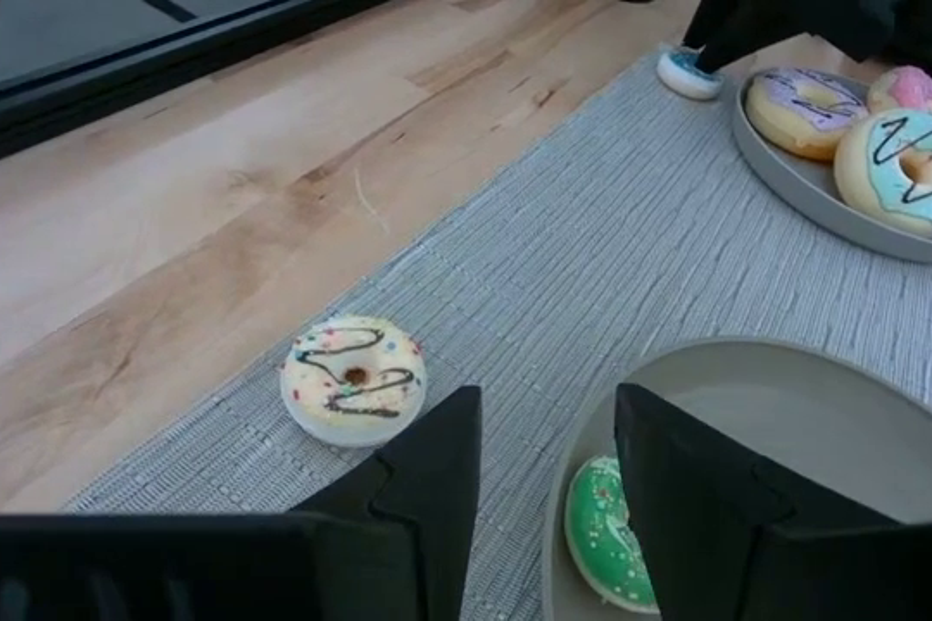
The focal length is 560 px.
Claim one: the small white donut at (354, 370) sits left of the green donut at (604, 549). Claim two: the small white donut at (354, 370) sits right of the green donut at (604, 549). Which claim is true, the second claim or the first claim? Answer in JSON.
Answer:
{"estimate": "the first claim"}
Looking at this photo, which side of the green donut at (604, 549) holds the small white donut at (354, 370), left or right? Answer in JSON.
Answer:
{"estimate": "left"}
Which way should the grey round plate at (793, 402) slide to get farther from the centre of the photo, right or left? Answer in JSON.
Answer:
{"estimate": "right"}
